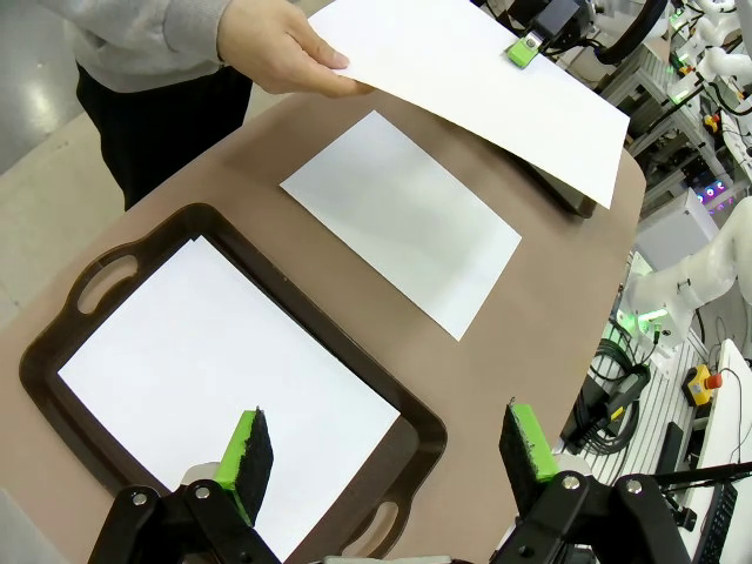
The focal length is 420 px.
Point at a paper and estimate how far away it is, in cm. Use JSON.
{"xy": [380, 193], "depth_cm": 55.2}
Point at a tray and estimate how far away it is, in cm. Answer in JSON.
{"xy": [408, 451], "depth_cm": 44.0}
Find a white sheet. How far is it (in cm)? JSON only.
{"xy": [200, 349], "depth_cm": 40.3}
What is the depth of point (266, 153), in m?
0.52
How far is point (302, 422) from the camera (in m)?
0.41
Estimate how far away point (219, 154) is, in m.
0.49
